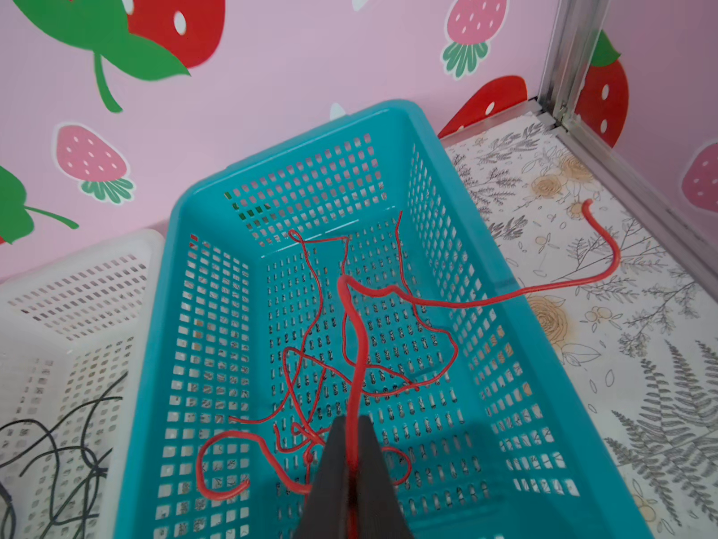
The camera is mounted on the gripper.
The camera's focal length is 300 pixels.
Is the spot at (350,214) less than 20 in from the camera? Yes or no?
yes

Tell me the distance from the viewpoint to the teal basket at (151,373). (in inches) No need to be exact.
~9 in

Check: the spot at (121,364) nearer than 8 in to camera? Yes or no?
no

